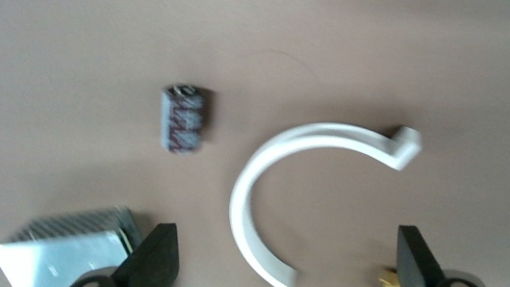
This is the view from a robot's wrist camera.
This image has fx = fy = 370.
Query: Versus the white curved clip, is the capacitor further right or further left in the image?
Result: left
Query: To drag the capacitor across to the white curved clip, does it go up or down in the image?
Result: down
